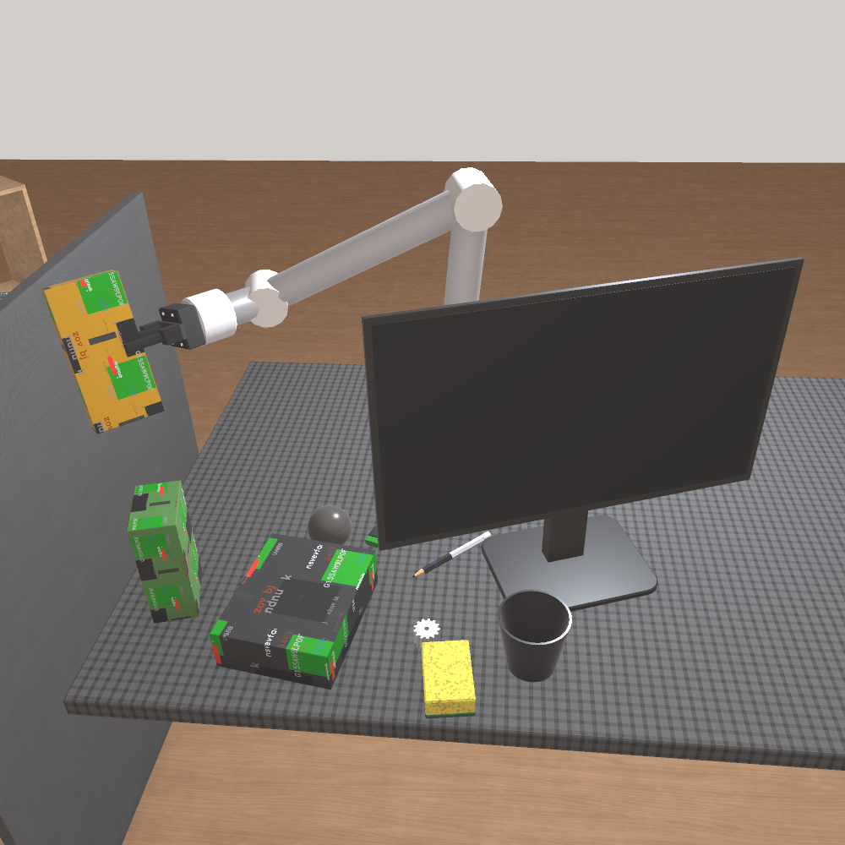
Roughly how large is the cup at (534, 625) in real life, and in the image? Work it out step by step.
Actual size ≈ 11.1 cm
Opposite edges: (534, 590), (534, 681)
Size in the image = 681 - 590 = 91 px
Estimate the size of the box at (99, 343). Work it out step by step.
Actual size ≈ 20.1 cm
Opposite edges: (78, 279), (127, 423)
Size in the image = √((127 - 78)² + (423 - 279)²) = 152 px
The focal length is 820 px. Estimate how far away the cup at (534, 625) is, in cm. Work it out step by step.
Depth = focal length × actual size / size in the image = 820 × 11.1 / 91 = 100.0 cm
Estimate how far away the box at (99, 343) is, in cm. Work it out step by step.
Depth = focal length × actual size / size in the image = 820 × 20.1 / 152 = 108.4 cm
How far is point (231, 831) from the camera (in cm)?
158.6
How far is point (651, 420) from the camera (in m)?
1.079
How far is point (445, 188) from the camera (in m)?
1.108
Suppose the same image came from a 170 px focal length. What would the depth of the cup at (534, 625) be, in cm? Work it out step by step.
Depth = focal length × actual size / size in the image = 170 × 11.1 / 91 = 20.7 cm
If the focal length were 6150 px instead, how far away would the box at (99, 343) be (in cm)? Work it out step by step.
Depth = focal length × actual size / size in the image = 6150 × 20.1 / 152 = 813.3 cm
